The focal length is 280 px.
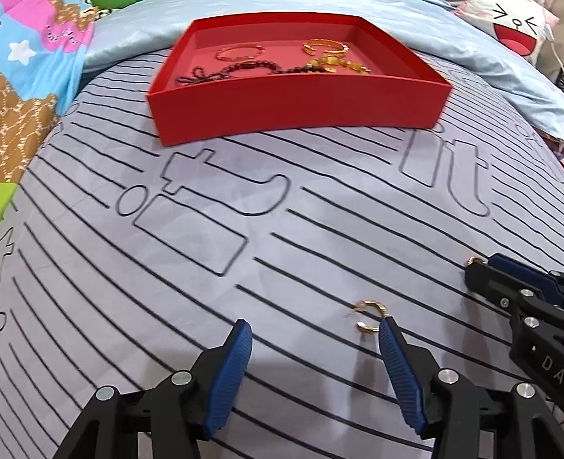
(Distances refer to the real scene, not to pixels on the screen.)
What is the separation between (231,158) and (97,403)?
0.170 meters

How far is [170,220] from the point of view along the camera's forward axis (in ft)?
0.542

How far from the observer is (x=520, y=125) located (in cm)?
26.1

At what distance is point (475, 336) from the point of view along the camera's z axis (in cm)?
12.3

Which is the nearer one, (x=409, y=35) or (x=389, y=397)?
(x=389, y=397)

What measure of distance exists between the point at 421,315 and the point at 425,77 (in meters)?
0.220

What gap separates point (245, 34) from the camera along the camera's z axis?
1.059 ft

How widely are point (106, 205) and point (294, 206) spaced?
0.136 metres

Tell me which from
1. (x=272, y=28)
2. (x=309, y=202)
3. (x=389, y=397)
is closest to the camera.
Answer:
(x=389, y=397)

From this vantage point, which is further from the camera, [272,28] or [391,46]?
[272,28]

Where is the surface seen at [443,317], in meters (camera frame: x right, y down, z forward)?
(0.090, 0.049, 0.131)

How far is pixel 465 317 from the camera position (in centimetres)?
13.0

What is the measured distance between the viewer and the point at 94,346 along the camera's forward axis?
12.1 centimetres

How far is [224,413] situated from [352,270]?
10.1 cm

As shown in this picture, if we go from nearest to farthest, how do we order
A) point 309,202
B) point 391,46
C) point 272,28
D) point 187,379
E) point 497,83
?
1. point 187,379
2. point 309,202
3. point 391,46
4. point 272,28
5. point 497,83

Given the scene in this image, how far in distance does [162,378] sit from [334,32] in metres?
0.446

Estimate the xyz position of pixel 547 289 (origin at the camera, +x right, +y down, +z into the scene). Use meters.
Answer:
(0.146, 0.030, 0.099)

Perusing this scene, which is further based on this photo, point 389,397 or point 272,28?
point 272,28

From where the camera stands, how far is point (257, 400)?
0.111m

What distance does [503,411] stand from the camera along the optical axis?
0.048 m

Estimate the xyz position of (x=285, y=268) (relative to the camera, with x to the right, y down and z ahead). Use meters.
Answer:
(0.002, 0.021, 0.148)

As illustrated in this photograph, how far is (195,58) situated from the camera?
0.307 m
